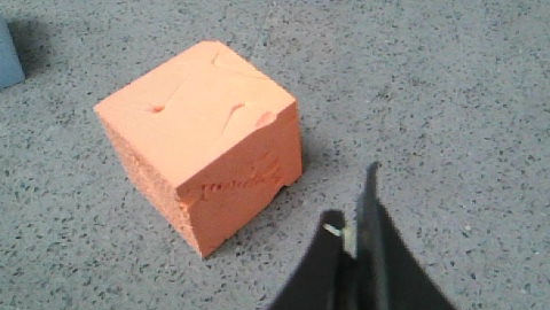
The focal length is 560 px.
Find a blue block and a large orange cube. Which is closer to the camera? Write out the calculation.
Blue block: pixel (0, 63), depth: about 31.7 cm
Large orange cube: pixel (204, 130), depth: about 23.3 cm
Depths: 23.3 < 31.7
Closer: large orange cube
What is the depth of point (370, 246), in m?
0.10
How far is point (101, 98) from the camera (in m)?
0.32
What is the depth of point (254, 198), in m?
0.26
